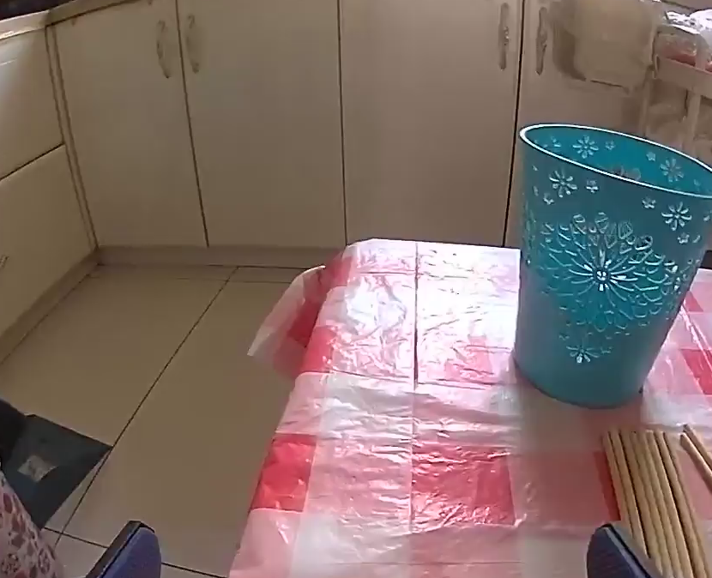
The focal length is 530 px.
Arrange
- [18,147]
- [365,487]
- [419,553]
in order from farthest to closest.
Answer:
[18,147] > [365,487] > [419,553]

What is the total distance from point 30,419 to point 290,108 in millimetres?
864

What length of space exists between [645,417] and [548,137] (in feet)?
0.659

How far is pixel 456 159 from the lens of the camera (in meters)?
1.132

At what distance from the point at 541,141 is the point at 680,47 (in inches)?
26.50

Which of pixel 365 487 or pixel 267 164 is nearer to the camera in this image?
pixel 365 487

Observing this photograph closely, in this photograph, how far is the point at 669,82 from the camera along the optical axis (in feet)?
2.588

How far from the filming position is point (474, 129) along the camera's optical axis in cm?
108.8

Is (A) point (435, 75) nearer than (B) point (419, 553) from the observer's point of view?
No

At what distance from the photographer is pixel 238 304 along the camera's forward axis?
1257 mm

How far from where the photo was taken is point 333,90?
3.616 ft

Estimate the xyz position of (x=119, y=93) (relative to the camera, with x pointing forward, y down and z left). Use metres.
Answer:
(1.172, -0.509, 0.584)

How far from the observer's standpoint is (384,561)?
227 mm

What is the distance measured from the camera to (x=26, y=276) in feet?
3.762

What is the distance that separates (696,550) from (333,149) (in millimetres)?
1090

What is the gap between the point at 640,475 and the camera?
0.867 feet

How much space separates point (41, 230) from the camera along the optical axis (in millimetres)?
1193

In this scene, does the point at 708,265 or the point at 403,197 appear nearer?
the point at 708,265

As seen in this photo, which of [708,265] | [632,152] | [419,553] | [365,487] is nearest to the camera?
[419,553]

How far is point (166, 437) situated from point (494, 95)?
36.82 inches

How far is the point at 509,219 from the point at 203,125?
2.444 feet

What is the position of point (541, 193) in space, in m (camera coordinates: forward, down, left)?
(0.285, -0.057, -0.104)

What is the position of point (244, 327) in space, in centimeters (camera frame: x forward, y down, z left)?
(117.2, 8.2, 25.0)
